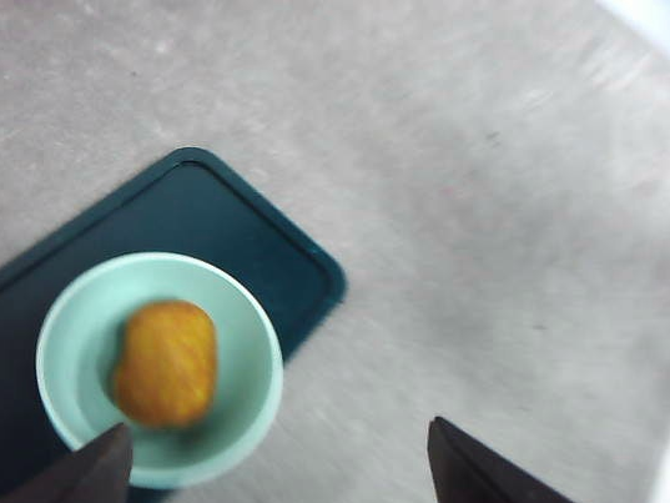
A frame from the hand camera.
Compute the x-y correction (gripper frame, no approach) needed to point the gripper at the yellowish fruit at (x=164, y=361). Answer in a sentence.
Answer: To center the yellowish fruit at (x=164, y=361) on the tool axis, the gripper moves 6.4 centimetres left and 6.5 centimetres down.
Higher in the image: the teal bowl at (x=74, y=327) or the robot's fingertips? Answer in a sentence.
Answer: In the image, the teal bowl at (x=74, y=327) appears higher than the robot's fingertips.
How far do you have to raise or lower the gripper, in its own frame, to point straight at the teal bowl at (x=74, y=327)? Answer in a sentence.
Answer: In the end effector's frame, the vertical correction needed to align with the teal bowl at (x=74, y=327) is 4.9 centimetres down.
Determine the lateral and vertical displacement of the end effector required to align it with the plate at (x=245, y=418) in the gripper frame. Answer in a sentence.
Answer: In gripper coordinates, pointing the fingers straight at the plate at (x=245, y=418) calls for a shift of 2.1 centimetres left and 9.5 centimetres down.
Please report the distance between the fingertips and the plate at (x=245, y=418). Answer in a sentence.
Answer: The gap from the gripper tips to the plate at (x=245, y=418) is around 18.5 centimetres.
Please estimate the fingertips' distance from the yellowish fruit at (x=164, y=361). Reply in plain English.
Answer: Straight-line range from the fingertips to the yellowish fruit at (x=164, y=361): 19.0 centimetres.
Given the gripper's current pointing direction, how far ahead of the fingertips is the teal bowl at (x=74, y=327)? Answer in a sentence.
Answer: To be level with the teal bowl at (x=74, y=327), the gripper must still advance 17.5 centimetres.
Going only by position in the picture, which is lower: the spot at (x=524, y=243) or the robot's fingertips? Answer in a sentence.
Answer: In the picture, the robot's fingertips appear lower than the spot at (x=524, y=243).
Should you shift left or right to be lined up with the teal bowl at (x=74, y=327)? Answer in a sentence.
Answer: To reach the teal bowl at (x=74, y=327), the hand has to go left.
